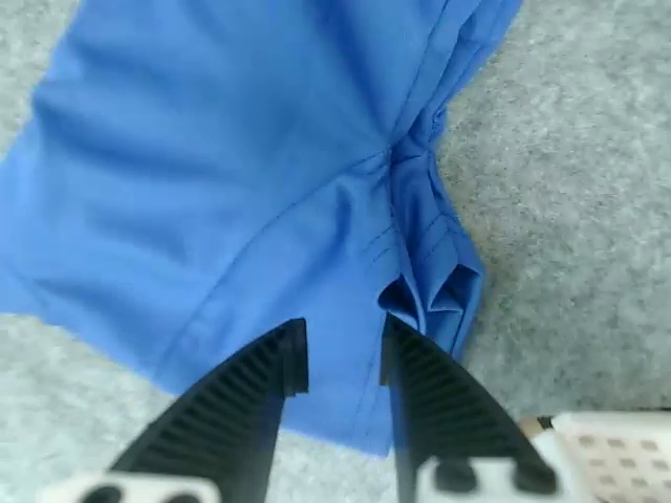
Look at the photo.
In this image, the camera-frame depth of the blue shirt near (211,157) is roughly 19.4 cm.
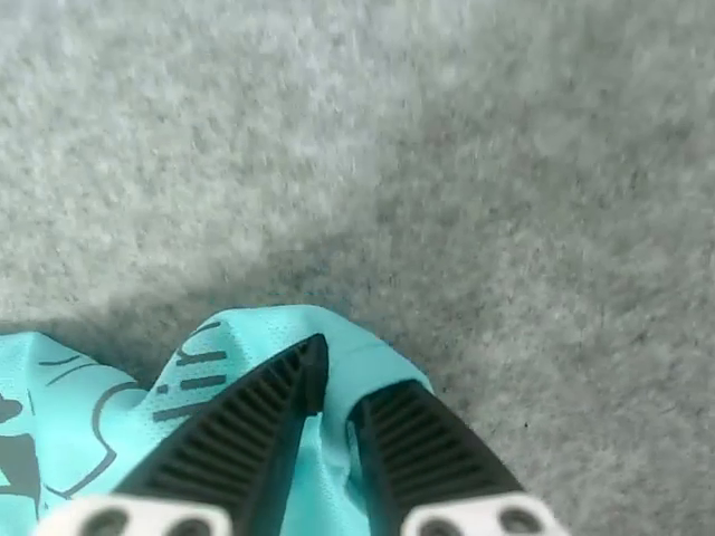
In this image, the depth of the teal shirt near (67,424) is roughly 14.0 cm.
